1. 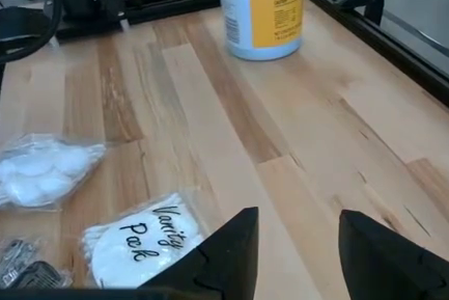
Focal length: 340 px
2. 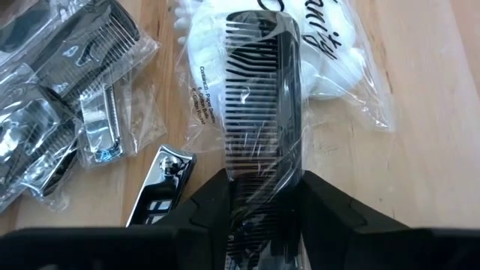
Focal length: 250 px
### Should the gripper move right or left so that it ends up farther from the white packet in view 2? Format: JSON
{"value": "left"}

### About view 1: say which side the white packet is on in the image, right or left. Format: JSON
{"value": "left"}

